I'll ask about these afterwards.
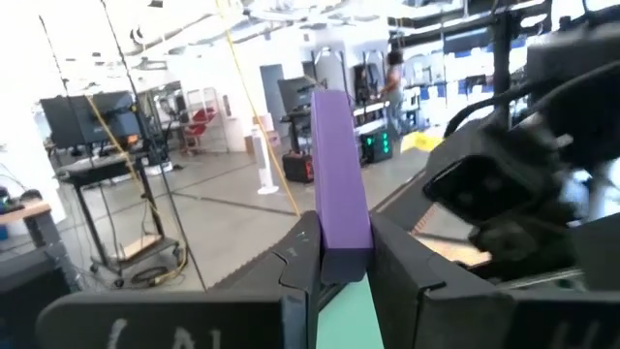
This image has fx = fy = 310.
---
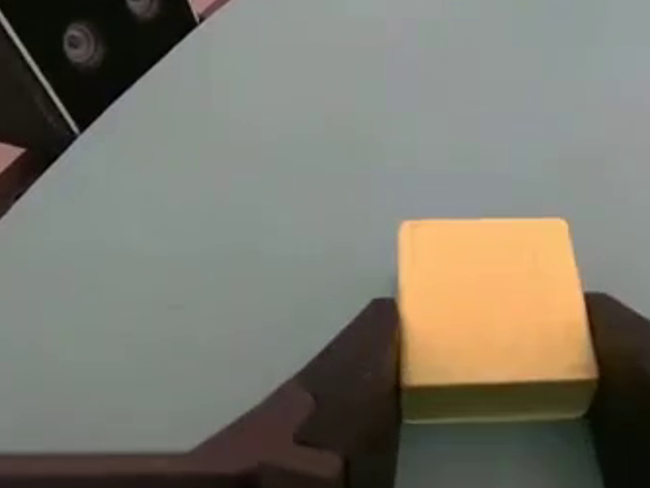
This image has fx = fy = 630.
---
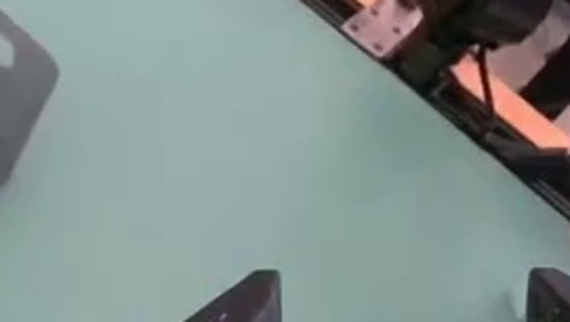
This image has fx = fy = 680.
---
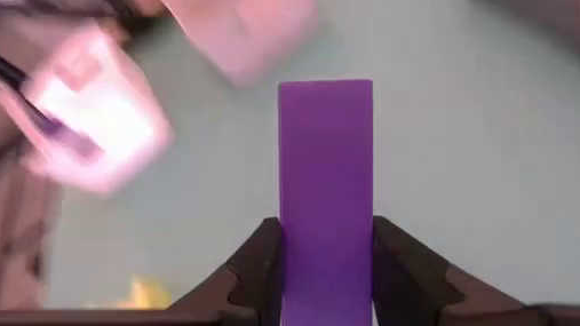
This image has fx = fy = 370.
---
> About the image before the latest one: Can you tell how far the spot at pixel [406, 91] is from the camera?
Roughly 0.70 meters
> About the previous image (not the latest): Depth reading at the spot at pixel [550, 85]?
Roughly 1.09 meters
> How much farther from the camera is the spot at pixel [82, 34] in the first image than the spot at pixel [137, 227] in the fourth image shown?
3.52 meters
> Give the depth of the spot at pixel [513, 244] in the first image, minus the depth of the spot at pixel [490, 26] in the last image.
-0.10 meters
